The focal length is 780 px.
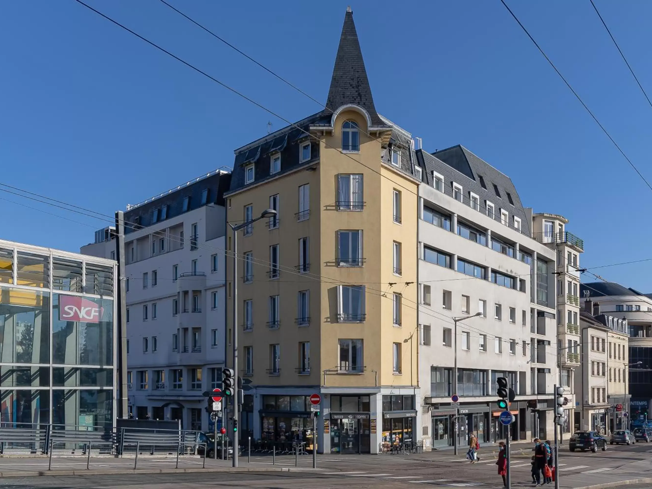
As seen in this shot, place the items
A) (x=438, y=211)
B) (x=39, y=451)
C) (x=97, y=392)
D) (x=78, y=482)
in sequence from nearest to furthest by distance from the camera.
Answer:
1. (x=78, y=482)
2. (x=39, y=451)
3. (x=97, y=392)
4. (x=438, y=211)

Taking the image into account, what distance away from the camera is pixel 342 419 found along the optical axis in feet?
138

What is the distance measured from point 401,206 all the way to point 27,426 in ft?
80.1

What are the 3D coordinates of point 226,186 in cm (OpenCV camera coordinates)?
(-708, -415, 5564)

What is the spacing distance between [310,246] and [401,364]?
856cm

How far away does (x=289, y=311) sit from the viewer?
1771 inches

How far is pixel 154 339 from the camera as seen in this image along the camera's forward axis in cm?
5886

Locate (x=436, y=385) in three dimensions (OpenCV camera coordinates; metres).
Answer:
(6.81, 8.71, 48.22)

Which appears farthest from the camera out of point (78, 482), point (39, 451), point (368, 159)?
point (368, 159)

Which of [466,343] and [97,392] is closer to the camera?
[97,392]

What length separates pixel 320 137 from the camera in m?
43.2

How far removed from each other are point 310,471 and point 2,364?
12.0 meters

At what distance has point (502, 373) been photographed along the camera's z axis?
191 ft

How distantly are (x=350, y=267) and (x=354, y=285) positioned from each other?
3.43ft

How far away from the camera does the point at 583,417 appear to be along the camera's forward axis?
7899 centimetres

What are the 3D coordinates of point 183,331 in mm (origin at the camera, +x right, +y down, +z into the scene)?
(-9948, 6106, 54811)

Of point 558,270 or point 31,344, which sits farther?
point 558,270

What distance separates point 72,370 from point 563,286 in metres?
52.6

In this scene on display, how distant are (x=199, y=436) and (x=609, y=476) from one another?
17.9 m

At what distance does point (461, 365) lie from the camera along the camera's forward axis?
51.1m

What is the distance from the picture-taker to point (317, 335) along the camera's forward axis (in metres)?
42.8

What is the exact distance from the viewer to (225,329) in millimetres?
51135

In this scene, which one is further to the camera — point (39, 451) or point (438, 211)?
point (438, 211)
